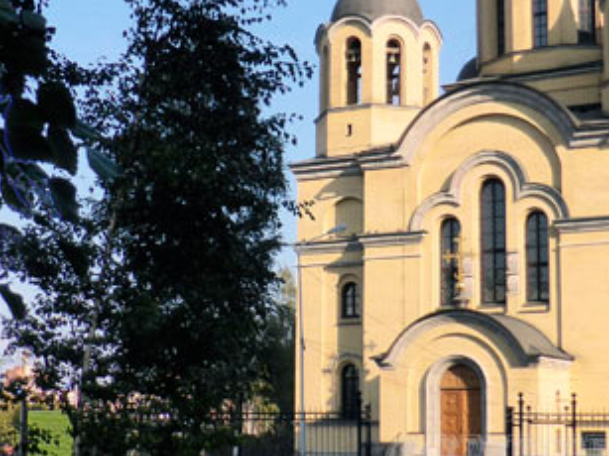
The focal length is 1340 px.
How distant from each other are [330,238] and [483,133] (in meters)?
5.95

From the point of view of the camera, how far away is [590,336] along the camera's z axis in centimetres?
3826

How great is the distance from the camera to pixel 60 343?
39.1 feet

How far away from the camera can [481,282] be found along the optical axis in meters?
40.1

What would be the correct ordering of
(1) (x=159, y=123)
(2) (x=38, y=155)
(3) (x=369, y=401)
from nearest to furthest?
(2) (x=38, y=155)
(1) (x=159, y=123)
(3) (x=369, y=401)

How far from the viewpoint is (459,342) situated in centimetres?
3778

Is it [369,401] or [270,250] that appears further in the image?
[369,401]

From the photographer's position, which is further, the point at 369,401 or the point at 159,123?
the point at 369,401

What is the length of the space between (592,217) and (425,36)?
30.7ft

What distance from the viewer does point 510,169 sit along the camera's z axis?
3994cm

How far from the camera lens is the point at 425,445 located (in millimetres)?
37838

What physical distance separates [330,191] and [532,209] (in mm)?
6827

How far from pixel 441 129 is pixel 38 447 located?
30.5m

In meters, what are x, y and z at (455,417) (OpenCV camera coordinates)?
(4.15, 5.25, 38.07)

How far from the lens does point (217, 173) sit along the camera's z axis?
11.7 meters

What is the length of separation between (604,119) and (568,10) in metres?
5.31

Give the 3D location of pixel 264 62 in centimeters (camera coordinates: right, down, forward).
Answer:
(-36, -149, 1209)

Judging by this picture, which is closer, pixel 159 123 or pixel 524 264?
pixel 159 123

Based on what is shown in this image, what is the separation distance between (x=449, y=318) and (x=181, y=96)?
2683 cm

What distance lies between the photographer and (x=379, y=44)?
4375 centimetres

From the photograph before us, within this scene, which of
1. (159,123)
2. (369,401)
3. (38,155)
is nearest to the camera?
(38,155)

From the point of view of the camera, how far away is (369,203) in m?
41.5

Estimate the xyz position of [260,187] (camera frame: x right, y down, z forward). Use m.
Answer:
(-0.40, -0.37, 12.28)
